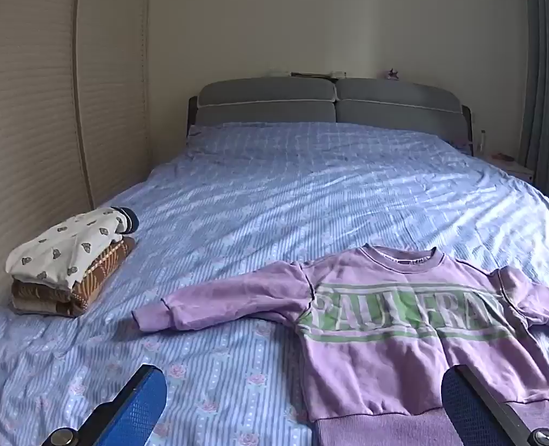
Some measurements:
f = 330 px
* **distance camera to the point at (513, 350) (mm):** 356
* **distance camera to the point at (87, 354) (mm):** 403
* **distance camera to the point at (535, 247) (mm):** 623
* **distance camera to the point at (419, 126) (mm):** 1905
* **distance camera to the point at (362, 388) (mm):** 349
